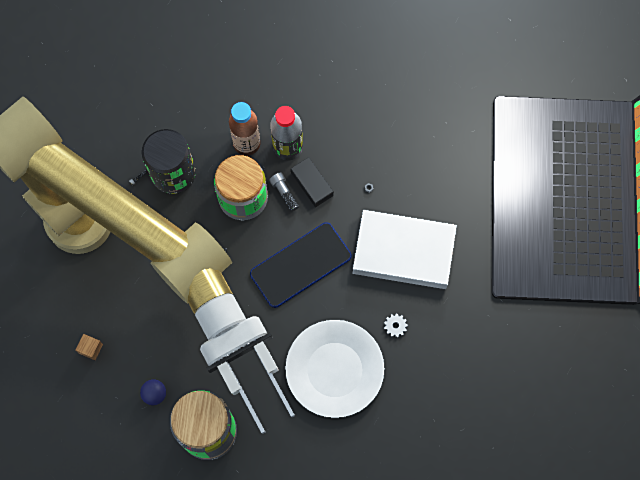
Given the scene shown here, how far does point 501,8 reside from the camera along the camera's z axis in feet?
6.73

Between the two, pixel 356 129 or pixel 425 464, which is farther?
pixel 356 129

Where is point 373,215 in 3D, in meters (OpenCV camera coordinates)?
(0.086, -0.039, 1.918)

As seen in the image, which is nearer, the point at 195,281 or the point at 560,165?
the point at 195,281

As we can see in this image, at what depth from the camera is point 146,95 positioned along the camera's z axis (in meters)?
2.01

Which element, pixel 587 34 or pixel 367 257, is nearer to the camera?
pixel 367 257

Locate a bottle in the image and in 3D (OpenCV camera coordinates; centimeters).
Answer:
[244, 129], at (-11.9, -17.4, 187.8)

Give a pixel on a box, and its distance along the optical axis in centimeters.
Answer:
(404, 249), 190.1 centimeters

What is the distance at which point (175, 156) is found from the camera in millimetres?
1863

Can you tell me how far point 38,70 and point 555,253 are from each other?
916 millimetres

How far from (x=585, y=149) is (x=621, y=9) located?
0.27 m

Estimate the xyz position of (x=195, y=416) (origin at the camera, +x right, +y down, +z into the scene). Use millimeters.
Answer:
(-179, 253, 1712)

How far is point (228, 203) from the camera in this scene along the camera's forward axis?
187.0 cm

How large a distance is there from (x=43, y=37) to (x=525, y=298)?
924 mm

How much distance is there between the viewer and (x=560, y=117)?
198.2 centimetres

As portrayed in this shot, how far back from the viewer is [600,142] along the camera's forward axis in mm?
1968

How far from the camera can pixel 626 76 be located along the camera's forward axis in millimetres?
2015

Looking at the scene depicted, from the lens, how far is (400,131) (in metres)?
1.99

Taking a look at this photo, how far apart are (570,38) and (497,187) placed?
305mm
